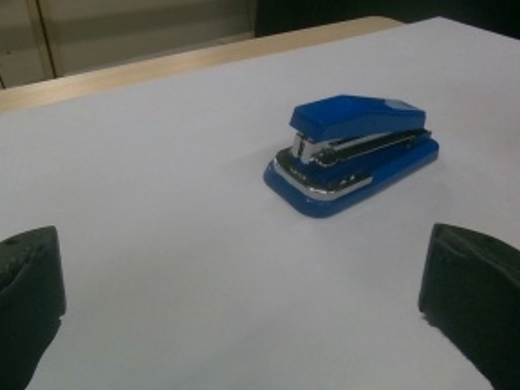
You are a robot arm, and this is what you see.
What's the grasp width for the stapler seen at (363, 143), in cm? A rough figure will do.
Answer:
That'd be about 7 centimeters.
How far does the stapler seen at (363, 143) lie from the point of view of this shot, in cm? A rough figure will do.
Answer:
I'd estimate 26 centimeters.
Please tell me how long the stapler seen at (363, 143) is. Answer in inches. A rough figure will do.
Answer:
Around 5 inches long.
